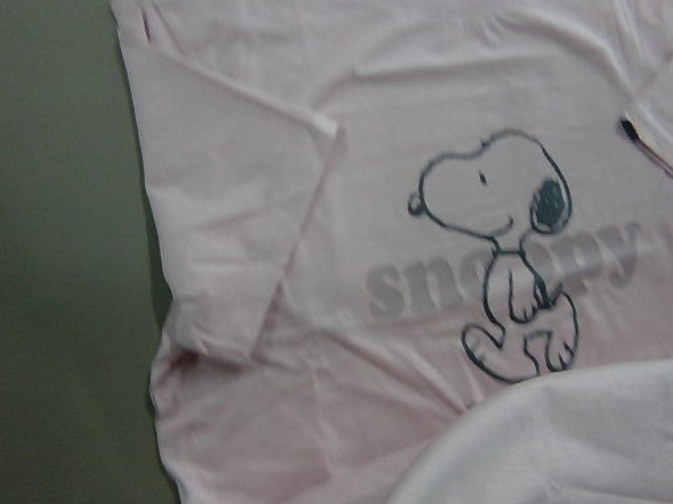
Pixel x=403, y=23 is at a depth of 44.9 centimetres.
Pixel x=222, y=165 lies at roughly 41.4 centimetres from the camera.
The distance separating pixel x=403, y=23 and pixel x=254, y=390 is roughly 28.0 centimetres.
